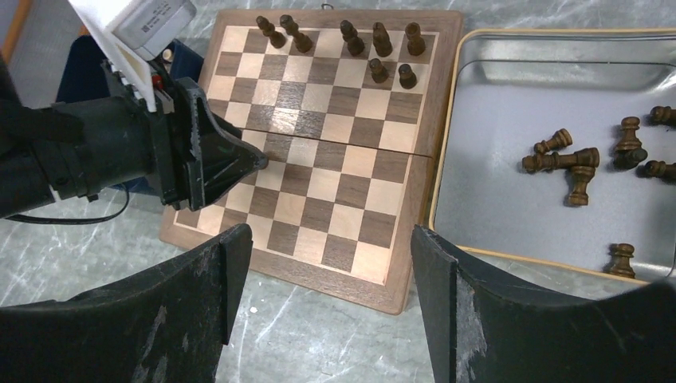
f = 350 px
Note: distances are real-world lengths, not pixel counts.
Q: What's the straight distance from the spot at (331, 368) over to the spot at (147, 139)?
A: approx 26.3 centimetres
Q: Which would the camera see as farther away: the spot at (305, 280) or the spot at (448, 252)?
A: The more distant is the spot at (305, 280).
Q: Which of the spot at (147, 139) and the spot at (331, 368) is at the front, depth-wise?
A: That's the spot at (147, 139).
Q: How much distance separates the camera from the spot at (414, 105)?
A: Maybe 32.3 centimetres.
